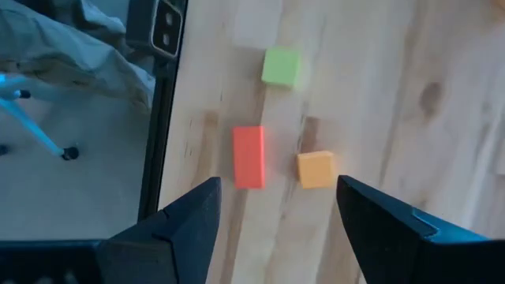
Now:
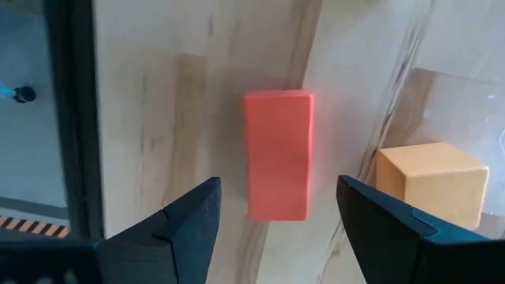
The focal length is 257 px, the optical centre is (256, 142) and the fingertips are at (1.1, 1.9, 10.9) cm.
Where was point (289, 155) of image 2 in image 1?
[253, 157]
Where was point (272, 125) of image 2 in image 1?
[245, 140]
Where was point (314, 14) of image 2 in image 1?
[263, 95]
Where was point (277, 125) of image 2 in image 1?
[247, 140]
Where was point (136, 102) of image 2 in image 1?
[185, 131]
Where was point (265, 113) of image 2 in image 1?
[242, 134]
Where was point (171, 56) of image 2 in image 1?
[203, 110]
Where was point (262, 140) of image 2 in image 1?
[240, 147]
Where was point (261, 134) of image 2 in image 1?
[240, 144]
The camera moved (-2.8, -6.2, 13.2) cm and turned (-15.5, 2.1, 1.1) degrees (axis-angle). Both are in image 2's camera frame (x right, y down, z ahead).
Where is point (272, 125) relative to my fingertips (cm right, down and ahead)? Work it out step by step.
Same point in image 1: (245, 140)
Lens distortion: small
Corrected for the turn = (245, 140) rotated by (15.5, -2.1, -1.1) degrees = (234, 69)
Shift in y = 69 − 125 = -56 px
Pixels from centre = 69 − 142 = -73 px
Depth = (focal length × move down − pixels from centre × move ahead) ÷ shift = (257 × (-6.2) − (-73) × 13.2) ÷ (-56) = (-1593.4 − (-963.6)) ÷ (-56) = -629.8 ÷ (-56) = 11.2 cm
Right of the camera = (x − centre x) × depth ÷ focal length = (272 − 256) × 11.2 ÷ 257 = 0.7 cm
Down from the camera = (y − centre y) × depth ÷ focal length = (125 − 142) × 11.2 ÷ 257 = -0.7 cm
From the fingertips = (right, down, depth) − fingertips = (0.7, -0.7, 11.2) − (1.1, 1.9, 10.9) = (-0.4, -2.6, 0.3) cm
Between the fingers? no
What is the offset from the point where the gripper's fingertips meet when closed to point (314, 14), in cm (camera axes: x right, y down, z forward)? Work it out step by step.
Same point in image 1: (263, 95)
Lens distortion: small
Corrected for the turn = (263, 95) rotated by (15.5, -2.1, -1.1) degrees = (252, 17)
Shift in x = 252 − 314 = -62 px
Pixels from centre = 252 − 256 = -4 px
Depth = (focal length × move right − pixels from centre × move ahead) ÷ shift = (257 × (-2.8) − (-4) × 13.2) ÷ (-62) = (-719.6 − (-52.8)) ÷ (-62) = -666.8 ÷ (-62) = 10.8 cm
Right of the camera = (x − centre x) × depth ÷ focal length = (314 − 256) × 10.8 ÷ 257 = 2.4 cm
Down from the camera = (y − centre y) × depth ÷ focal length = (14 − 142) × 10.8 ÷ 257 = -5.4 cm
From the fingertips = (right, down, depth) − fingertips = (2.4, -5.4, 10.8) − (1.1, 1.9, 10.9) = (1.3, -7.3, -0.1) cm
Between the fingers? no
